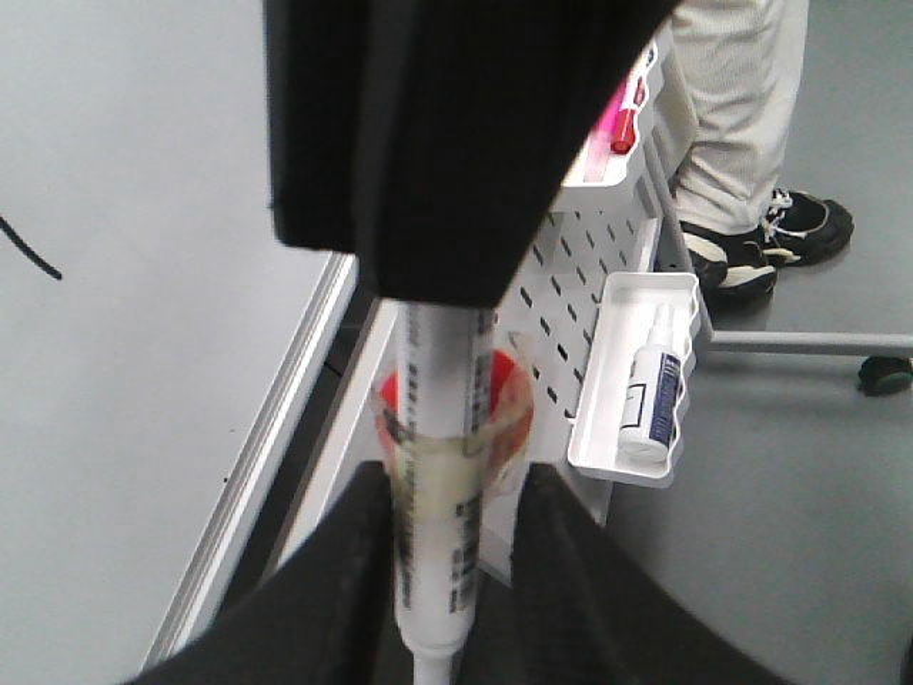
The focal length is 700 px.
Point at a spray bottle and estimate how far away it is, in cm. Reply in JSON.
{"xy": [649, 393], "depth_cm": 58.4}
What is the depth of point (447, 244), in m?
0.081
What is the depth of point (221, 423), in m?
0.276
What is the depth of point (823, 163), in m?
1.234
